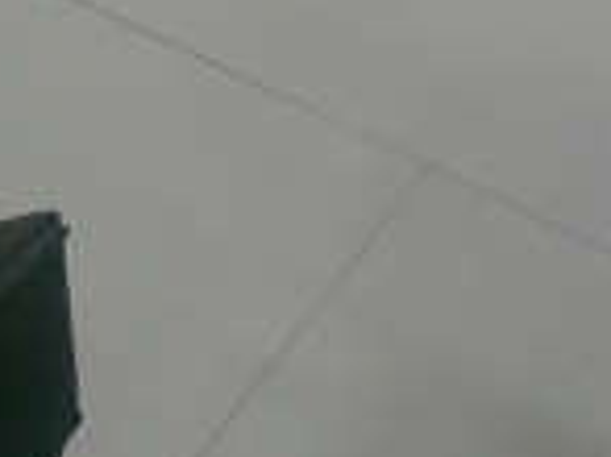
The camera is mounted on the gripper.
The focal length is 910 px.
I'd like the distance from the camera to the spot at pixel [68, 60]. [cm] No need to be exact. Number only.
19

I'd like the distance from the camera to the spot at pixel [313, 438]. [cm] No need to be exact. Number only.
14

I'd like the distance from the camera to the spot at pixel [500, 292]. [cm] No need to be exact. Number only.
15

